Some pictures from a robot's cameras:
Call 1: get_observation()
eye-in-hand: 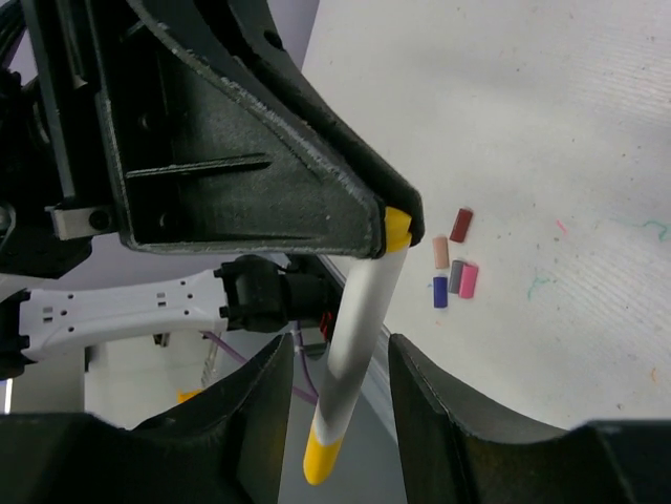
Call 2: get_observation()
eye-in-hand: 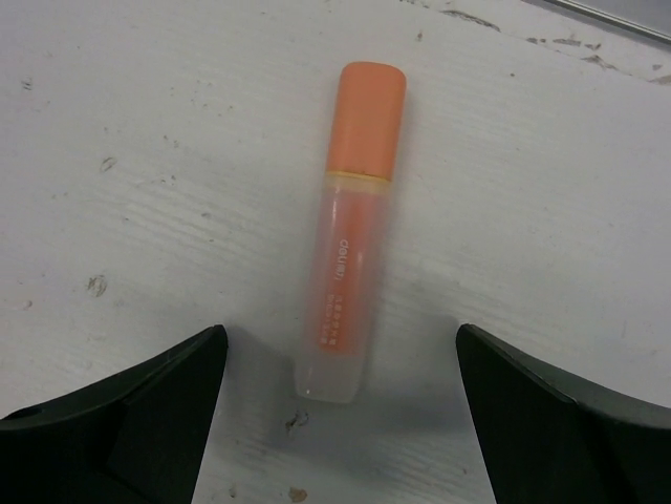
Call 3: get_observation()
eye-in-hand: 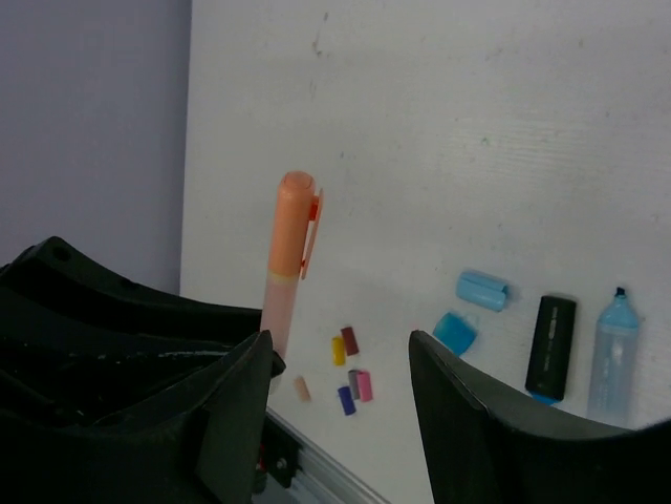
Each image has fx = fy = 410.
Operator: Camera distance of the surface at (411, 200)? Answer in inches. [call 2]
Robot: 6.1 inches or so.
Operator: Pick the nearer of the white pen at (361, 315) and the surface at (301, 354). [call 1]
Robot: the white pen at (361, 315)
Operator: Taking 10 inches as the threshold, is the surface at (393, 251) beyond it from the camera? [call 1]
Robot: No.
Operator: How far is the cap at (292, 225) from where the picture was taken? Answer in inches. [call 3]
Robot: Approximately 6.4 inches.
